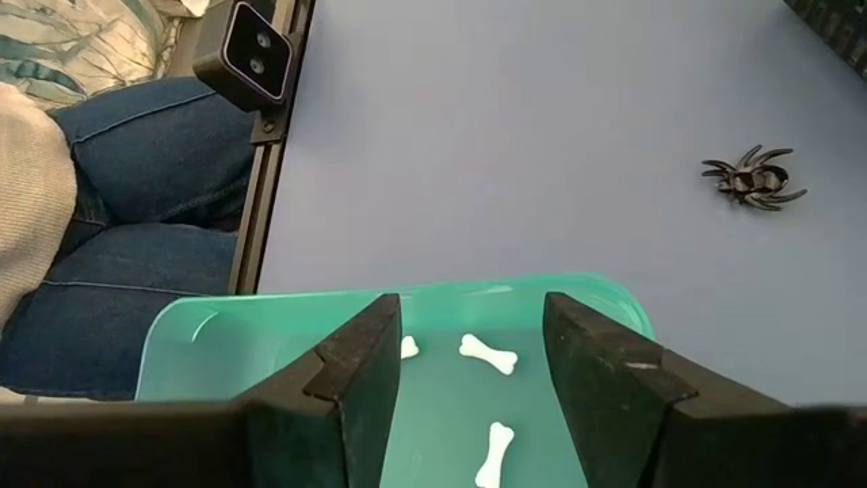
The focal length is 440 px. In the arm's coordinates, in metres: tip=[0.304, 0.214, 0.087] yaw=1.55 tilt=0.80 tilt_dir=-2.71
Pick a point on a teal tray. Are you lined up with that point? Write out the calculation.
Teal tray: pixel (271, 338)
Where the gripper would land if it went straight down: (542, 353)
Offset right in the picture ~ -0.134 m
Offset up in the picture ~ 0.011 m
Picture right, in the arm's axes = (cos(yaw), sin(yaw)) = (cos(1.55), sin(1.55)) = (0.021, 1.000)
Picture up, in the arm's axes = (-sin(yaw), cos(yaw)) = (-1.000, 0.021)
Move = offset right * picture right + offset up * picture up = -0.134 * (0.021, 1.000) + 0.011 * (-1.000, 0.021) = (-0.014, -0.134) m
New position = tip + move = (0.304, 0.214) + (-0.014, -0.134) = (0.290, 0.080) m
Distance to move = sqrt((-0.014)**2 + (-0.134)**2) = 0.135 m
Lined up (within 0.02 m)? 0.135 >= 0.02, so no
